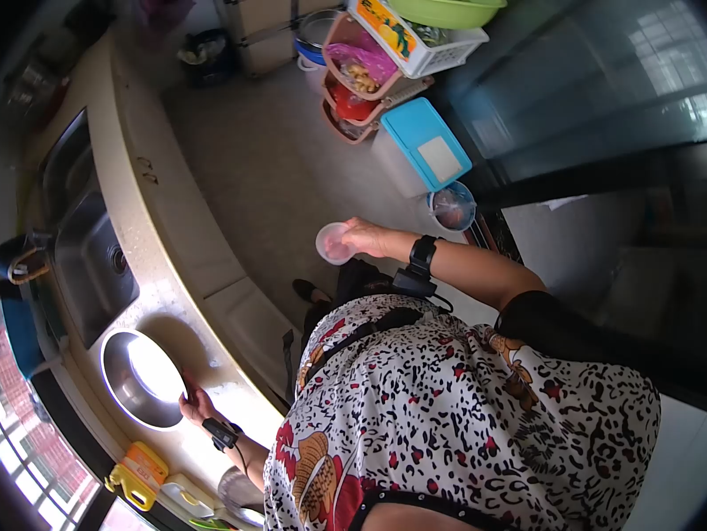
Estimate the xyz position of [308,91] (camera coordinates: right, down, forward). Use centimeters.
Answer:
(-26.0, -95.2, 126.7)

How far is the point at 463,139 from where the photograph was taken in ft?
3.68

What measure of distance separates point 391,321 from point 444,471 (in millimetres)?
253

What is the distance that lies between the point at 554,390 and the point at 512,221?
1733 mm

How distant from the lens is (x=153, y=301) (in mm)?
534

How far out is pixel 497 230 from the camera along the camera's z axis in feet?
4.96

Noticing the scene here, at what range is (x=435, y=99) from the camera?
3.411 ft

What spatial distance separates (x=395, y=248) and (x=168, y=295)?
53.0cm

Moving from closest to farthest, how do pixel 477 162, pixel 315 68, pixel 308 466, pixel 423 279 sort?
pixel 308 466
pixel 423 279
pixel 315 68
pixel 477 162

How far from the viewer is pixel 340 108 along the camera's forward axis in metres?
0.92

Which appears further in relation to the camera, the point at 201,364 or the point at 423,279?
the point at 201,364

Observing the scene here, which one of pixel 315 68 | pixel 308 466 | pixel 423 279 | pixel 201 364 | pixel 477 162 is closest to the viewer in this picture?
pixel 308 466

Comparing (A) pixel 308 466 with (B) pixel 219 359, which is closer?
(A) pixel 308 466

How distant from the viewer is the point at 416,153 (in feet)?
3.37

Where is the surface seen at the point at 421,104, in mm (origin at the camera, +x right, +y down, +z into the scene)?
(290, -703, 1018)

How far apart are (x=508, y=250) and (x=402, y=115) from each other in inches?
43.08

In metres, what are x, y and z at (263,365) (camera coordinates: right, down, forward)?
(-0.248, 0.271, 0.681)

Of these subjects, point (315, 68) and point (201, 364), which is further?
point (315, 68)

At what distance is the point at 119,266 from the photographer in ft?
2.30

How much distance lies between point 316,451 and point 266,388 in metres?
0.46

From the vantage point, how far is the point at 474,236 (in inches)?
56.46

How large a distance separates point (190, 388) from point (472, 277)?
65.0cm

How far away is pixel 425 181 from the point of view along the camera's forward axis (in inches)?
41.80
